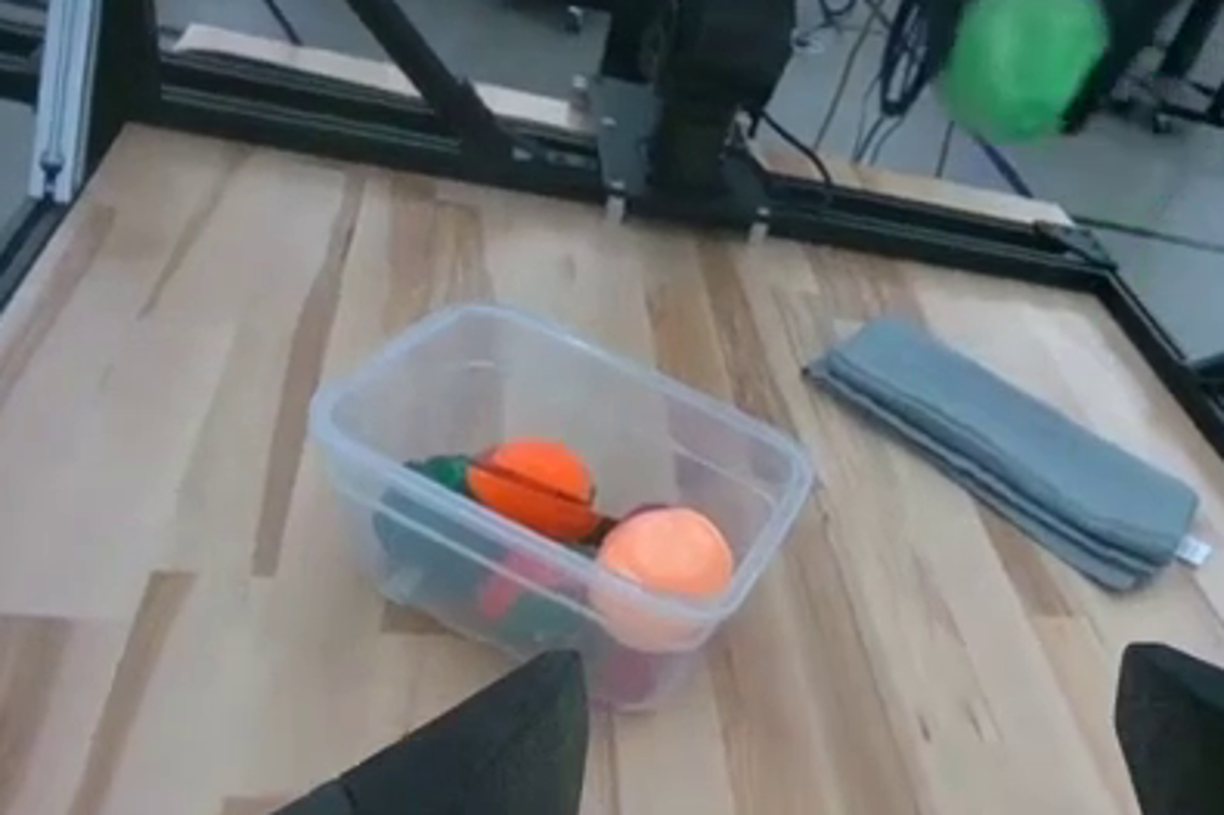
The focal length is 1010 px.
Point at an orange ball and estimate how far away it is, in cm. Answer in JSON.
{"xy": [531, 475], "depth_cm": 38.4}
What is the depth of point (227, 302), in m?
0.522
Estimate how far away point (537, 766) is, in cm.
8.9
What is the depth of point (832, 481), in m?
0.555
